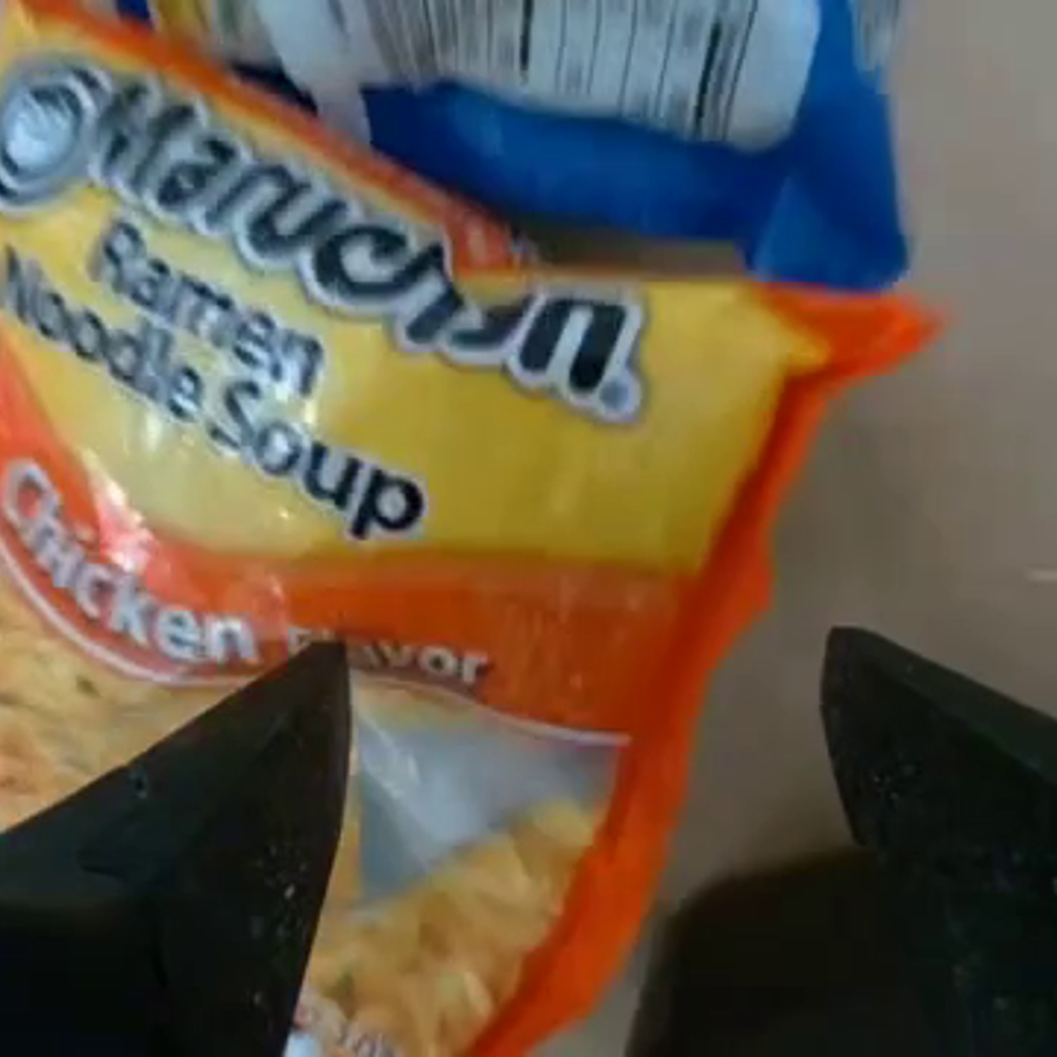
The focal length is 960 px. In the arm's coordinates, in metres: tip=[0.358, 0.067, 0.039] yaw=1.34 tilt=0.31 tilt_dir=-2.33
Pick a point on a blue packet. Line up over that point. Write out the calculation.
Blue packet: pixel (529, 86)
Going straight down, the gripper lands at: (592, 693)
Error right in the picture ≈ -0.008 m
Error up in the picture ≈ 0.066 m
Picture right, in the arm's axes = (cos(yaw), sin(yaw)) = (cos(1.34), sin(1.34)) = (0.229, 0.973)
Picture up, in the arm's axes = (-sin(yaw), cos(yaw)) = (-0.973, 0.229)
Move = error right × picture right + error up × picture up = -0.008 × (0.229, 0.973) + 0.066 × (-0.973, 0.229) = (-0.066, 0.007) m
Goal = tip + move = (0.358, 0.067) + (-0.066, 0.007) = (0.292, 0.074) m
Distance to move = √((-0.066)² + 0.007²) = 0.066 m
Already lined up (within 0.02 m)? 0.066 ≥ 0.02, so no
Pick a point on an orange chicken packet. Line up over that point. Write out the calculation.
Orange chicken packet: pixel (295, 441)
Going straight down, the gripper lands at: (592, 693)
Error right in the picture ≈ -0.032 m
Error up in the picture ≈ 0.028 m
Picture right, in the arm's axes = (cos(yaw), sin(yaw)) = (cos(1.34), sin(1.34)) = (0.229, 0.973)
Picture up, in the arm's axes = (-sin(yaw), cos(yaw)) = (-0.973, 0.229)
Move = error right × picture right + error up × picture up = -0.032 × (0.229, 0.973) + 0.028 × (-0.973, 0.229) = (-0.035, -0.025) m
Goal = tip + move = (0.358, 0.067) + (-0.035, -0.025) = (0.323, 0.042) m
Distance to move = √((-0.035)² + (-0.025)²) = 0.043 m
Already lined up (within 0.02 m)? 0.043 ≥ 0.02, so no
